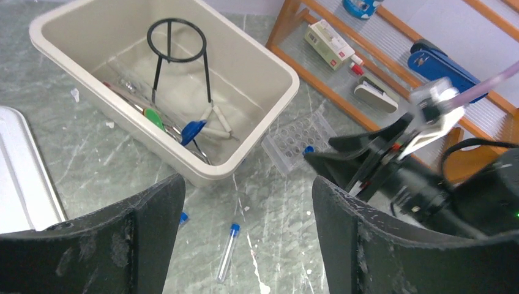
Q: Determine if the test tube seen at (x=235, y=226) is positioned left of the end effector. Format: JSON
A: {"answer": true}
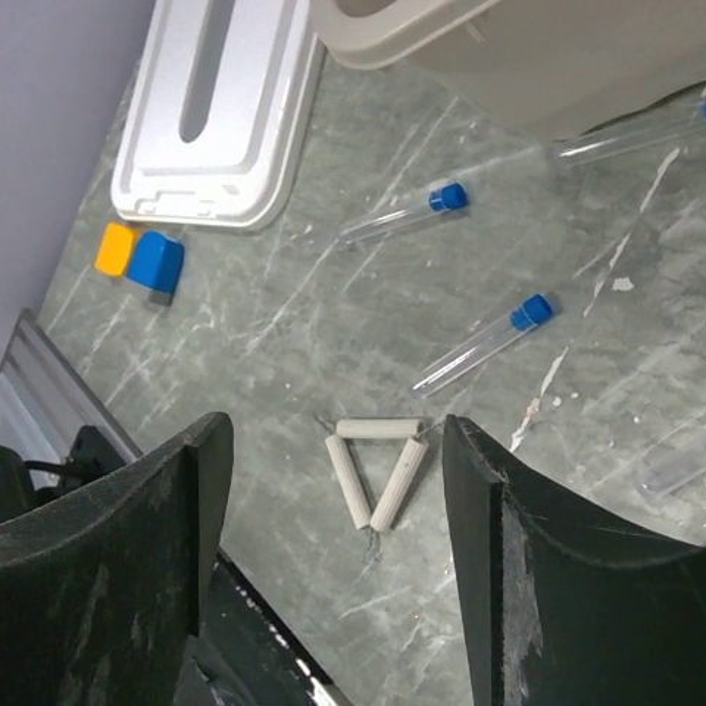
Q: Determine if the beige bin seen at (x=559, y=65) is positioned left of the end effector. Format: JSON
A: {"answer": false}
